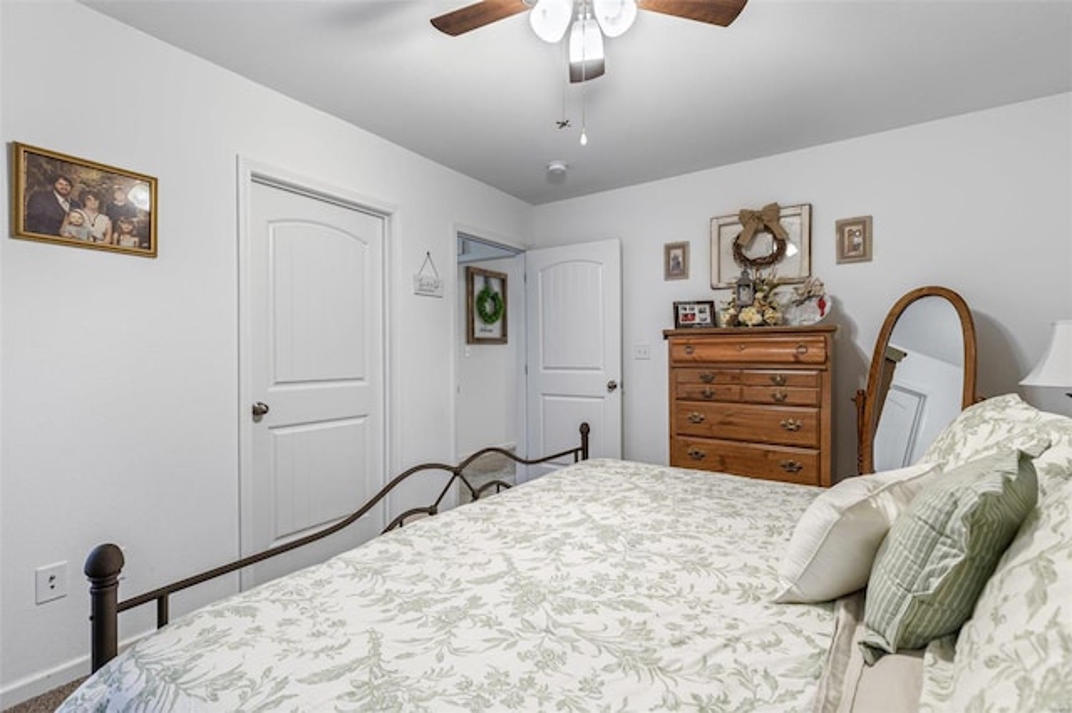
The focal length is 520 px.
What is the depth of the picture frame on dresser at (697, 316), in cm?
344.1
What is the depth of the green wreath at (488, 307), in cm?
506.2
